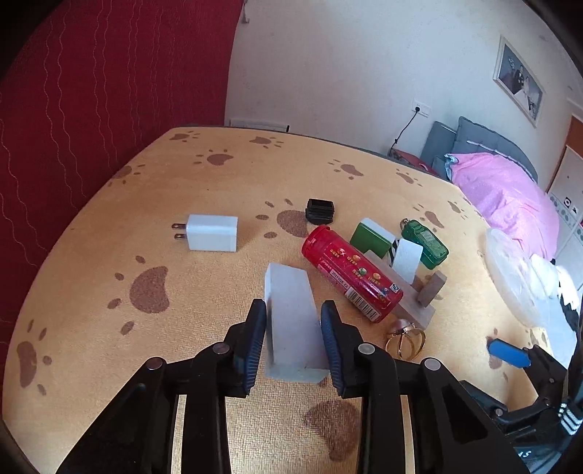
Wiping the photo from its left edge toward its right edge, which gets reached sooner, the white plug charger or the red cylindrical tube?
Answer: the white plug charger
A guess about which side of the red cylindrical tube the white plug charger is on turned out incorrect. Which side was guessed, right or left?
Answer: right
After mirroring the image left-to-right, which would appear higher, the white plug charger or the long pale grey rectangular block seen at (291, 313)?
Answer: the white plug charger
